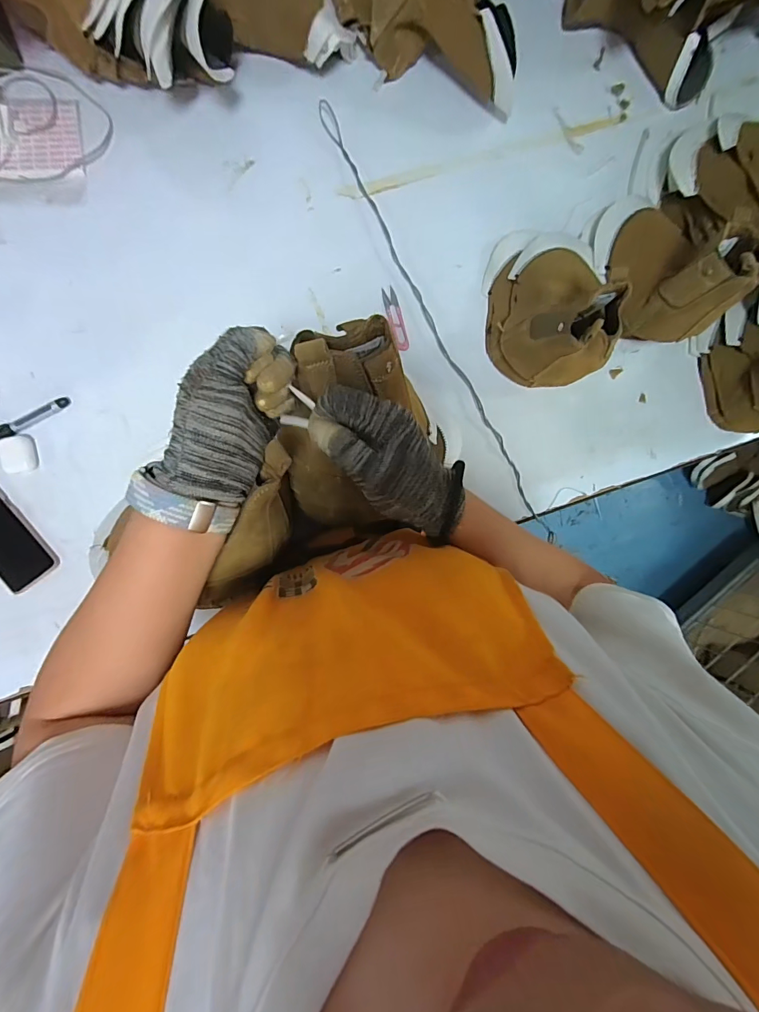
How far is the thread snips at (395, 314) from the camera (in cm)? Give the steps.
Opposite edges: (384, 289), (403, 351)
Physical size: about 10.6 cm
Size in the image = sqrt((403 - 384)^2 + (351 - 289)^2) = 65 px
Focal length: about 410 px
Distance = focal length * physical size / size in the image = 410 * 10.6 / 65 = 66.9 cm
